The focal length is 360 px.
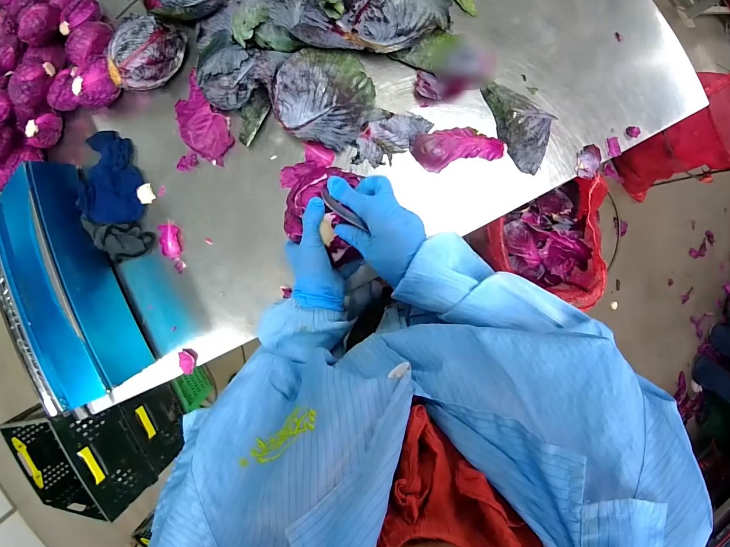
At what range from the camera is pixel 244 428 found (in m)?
0.257

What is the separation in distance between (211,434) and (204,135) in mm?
493

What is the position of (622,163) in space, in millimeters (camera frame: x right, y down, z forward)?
(923, -390, 987)

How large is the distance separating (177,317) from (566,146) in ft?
2.489

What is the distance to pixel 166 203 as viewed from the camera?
0.578m

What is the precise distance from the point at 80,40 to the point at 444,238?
2.538ft

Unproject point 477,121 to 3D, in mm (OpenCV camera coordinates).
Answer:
(177, -234, 500)

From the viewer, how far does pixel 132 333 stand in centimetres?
58.2

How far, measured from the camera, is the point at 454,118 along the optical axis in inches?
19.90

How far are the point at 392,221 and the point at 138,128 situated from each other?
0.555m

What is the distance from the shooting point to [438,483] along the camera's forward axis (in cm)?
17.1

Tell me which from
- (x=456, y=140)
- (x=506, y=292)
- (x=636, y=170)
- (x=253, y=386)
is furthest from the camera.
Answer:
(x=636, y=170)

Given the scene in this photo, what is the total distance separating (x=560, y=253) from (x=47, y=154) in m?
1.253

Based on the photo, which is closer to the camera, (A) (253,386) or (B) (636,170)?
(A) (253,386)

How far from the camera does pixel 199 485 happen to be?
0.192 m

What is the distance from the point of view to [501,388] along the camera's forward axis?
22.9 cm

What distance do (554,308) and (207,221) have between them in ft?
1.802

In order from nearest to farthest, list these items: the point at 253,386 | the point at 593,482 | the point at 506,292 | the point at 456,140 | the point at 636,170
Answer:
the point at 593,482 → the point at 253,386 → the point at 506,292 → the point at 456,140 → the point at 636,170

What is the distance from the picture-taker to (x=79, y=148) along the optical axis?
0.584 metres

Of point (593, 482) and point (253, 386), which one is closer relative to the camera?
point (593, 482)

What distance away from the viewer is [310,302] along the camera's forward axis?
39.0 centimetres

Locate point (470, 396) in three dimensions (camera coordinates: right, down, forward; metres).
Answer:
(0.073, 0.082, 0.227)
